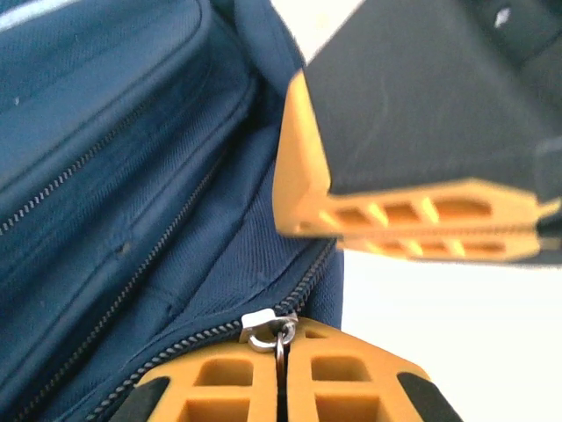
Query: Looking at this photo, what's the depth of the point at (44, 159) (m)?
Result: That's 0.099 meters.
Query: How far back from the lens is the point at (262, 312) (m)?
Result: Maybe 0.078 meters.
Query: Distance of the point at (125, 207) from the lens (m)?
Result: 0.116 meters.
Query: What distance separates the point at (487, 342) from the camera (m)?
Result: Close to 0.235 meters.
